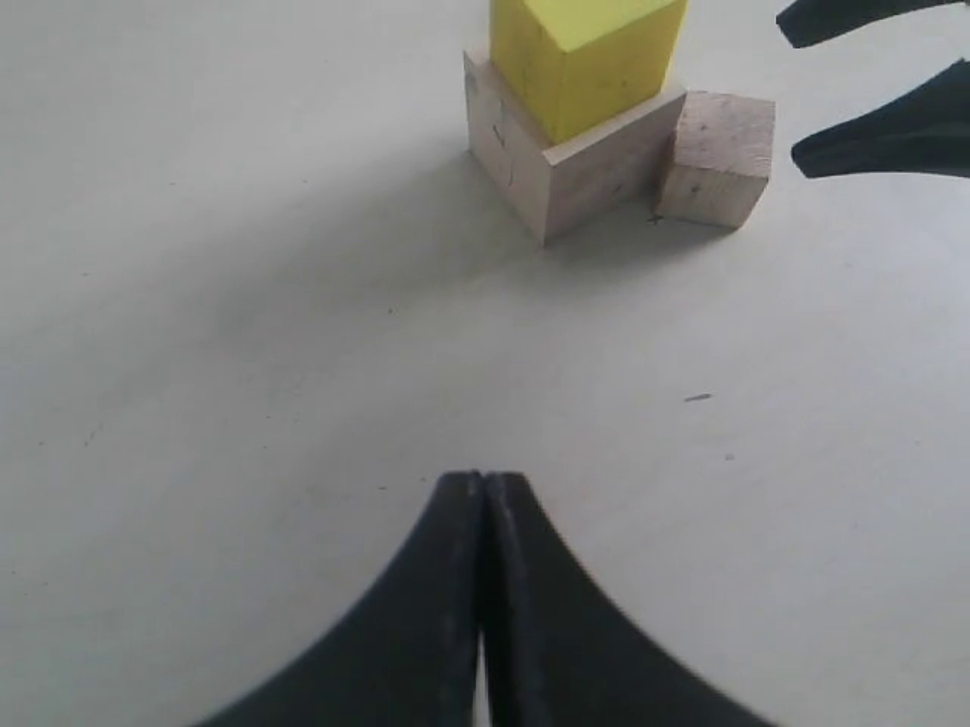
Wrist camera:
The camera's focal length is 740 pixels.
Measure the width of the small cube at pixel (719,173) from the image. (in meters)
Approximately 0.048 m.

